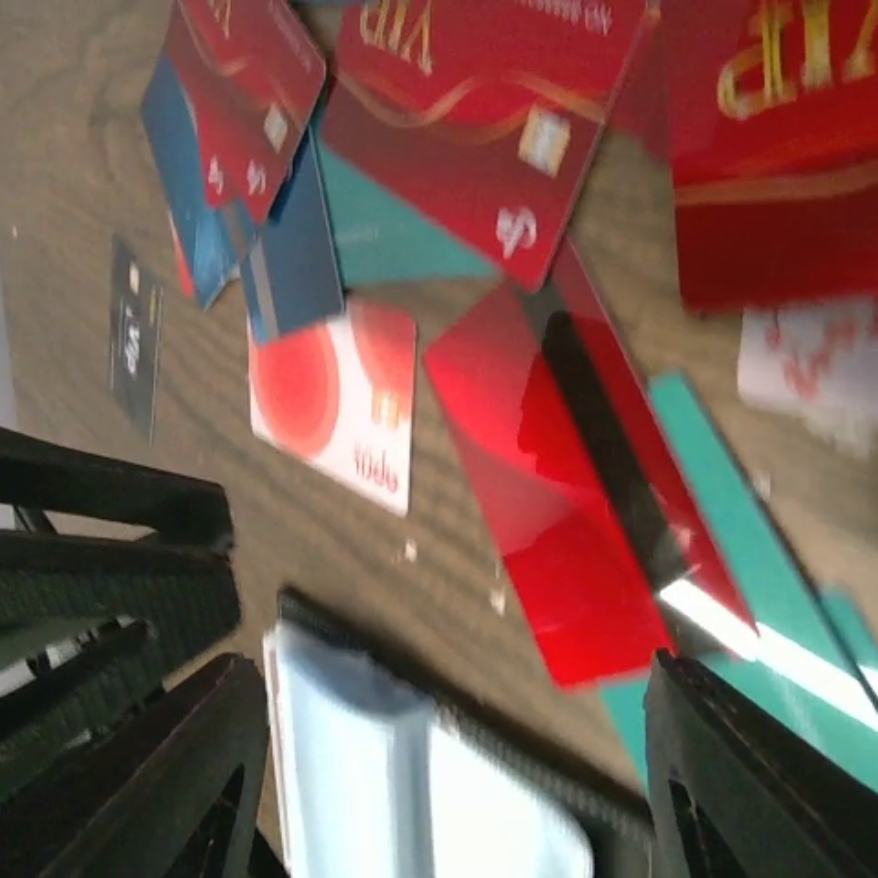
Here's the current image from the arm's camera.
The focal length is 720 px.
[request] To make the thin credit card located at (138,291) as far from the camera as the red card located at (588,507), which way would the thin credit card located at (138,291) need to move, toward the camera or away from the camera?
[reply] Toward the camera
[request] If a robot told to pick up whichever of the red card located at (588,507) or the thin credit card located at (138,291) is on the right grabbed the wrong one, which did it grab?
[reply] The thin credit card
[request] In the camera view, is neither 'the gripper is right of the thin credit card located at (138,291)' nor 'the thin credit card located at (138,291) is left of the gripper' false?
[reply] Yes
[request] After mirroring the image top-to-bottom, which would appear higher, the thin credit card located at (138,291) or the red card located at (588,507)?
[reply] The red card
